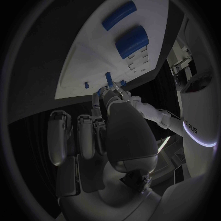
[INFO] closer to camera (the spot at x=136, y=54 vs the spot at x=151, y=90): spot at x=136, y=54
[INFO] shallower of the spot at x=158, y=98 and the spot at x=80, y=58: spot at x=80, y=58
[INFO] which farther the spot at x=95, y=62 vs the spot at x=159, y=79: spot at x=159, y=79
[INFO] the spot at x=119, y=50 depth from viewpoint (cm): 9.2
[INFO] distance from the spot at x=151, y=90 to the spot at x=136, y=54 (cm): 141.3
